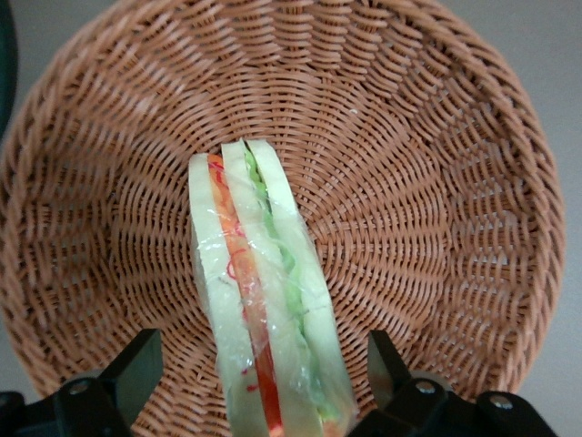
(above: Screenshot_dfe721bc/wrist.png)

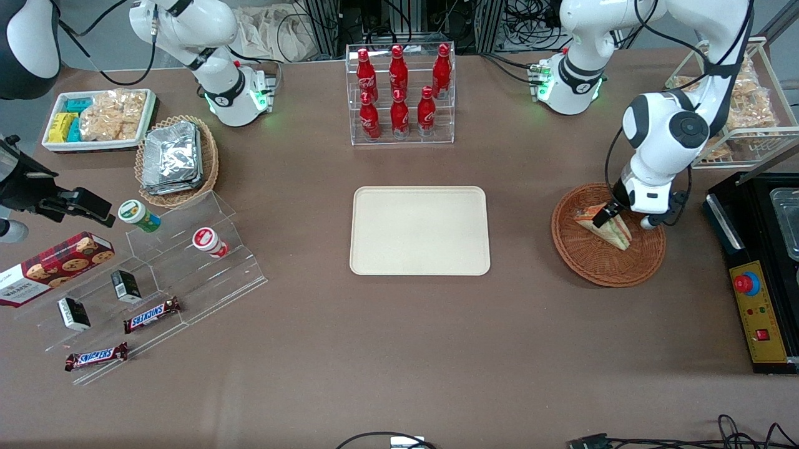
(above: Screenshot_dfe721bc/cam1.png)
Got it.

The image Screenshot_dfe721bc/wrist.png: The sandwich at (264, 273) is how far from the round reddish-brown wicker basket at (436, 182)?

0.136 m.

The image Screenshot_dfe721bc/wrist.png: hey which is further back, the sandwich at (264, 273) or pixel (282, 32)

Pixel (282, 32).

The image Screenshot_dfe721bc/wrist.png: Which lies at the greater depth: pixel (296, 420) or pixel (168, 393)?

Pixel (168, 393).

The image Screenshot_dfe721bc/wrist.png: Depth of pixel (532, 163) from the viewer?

0.173 m.

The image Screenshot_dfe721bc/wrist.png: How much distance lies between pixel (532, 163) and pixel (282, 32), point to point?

0.146 m.

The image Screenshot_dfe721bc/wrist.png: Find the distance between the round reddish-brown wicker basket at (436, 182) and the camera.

0.221 m.

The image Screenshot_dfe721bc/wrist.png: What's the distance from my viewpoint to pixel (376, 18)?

0.177 m.

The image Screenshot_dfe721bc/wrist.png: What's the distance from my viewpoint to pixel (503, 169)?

0.187 m.

